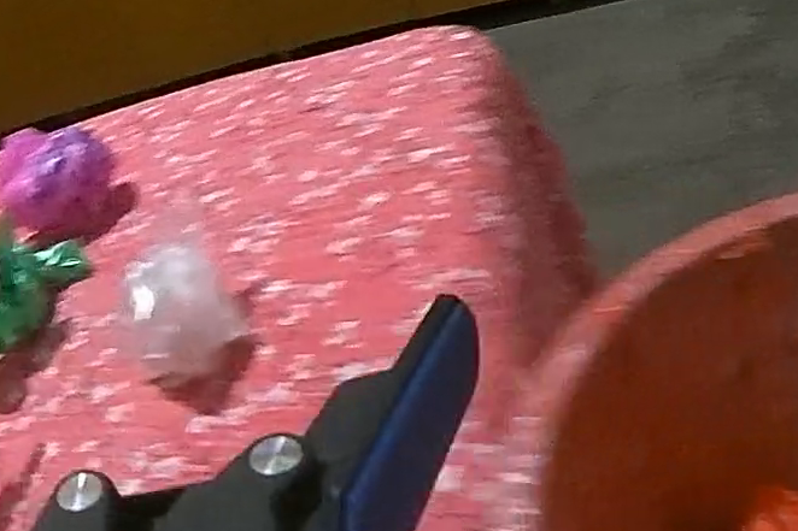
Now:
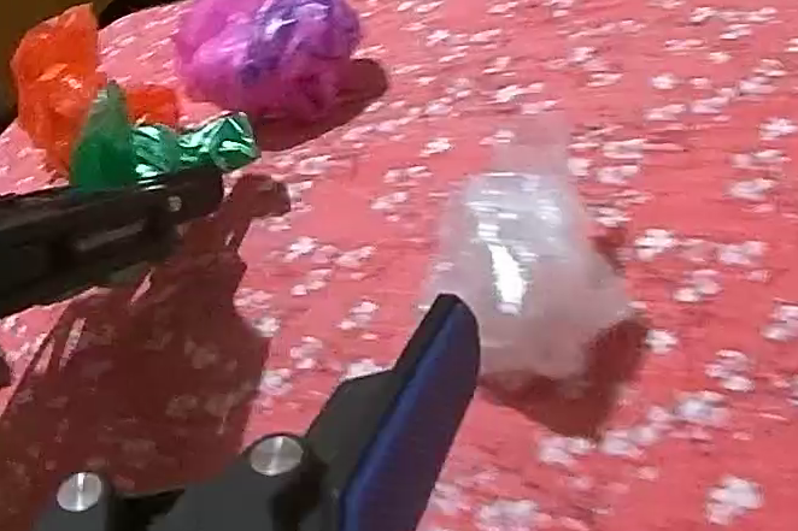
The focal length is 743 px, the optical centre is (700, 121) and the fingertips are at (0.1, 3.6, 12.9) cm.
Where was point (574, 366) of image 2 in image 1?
[204, 369]
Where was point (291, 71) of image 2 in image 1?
[67, 195]
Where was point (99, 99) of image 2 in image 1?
out of view
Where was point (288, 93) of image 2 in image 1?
[66, 212]
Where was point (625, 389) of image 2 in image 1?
[237, 384]
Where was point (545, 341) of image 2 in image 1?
[183, 352]
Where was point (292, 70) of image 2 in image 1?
[67, 194]
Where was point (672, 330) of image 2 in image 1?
[272, 345]
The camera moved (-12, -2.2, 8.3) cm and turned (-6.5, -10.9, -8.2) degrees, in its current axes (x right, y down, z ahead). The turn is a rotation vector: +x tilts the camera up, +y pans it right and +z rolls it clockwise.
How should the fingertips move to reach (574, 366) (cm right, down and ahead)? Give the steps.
Same point in image 1: (204, 369)
Lens distortion: too large to triangulate
Estimated depth ≈ 18.2 cm
Right of the camera ≈ -3.2 cm
Down from the camera ≈ 6.3 cm
Offset = (right, down, depth) - fingertips = (-3.2, 6.3, 18.2) - (0.1, 3.6, 12.9) = (-3.3, 2.7, 5.3) cm
Is that point where the fingertips would close? no
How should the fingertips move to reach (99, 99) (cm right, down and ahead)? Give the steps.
Same point in image 1: out of view, so can't triangulate
Estimated depth ≈ 19.5 cm
Right of the camera ≈ -20.9 cm
Down from the camera ≈ -0.8 cm
Offset = (right, down, depth) - fingertips = (-20.9, -0.8, 19.5) - (0.1, 3.6, 12.9) = (-21.0, -4.4, 6.6) cm
Is that point where the fingertips would close? no
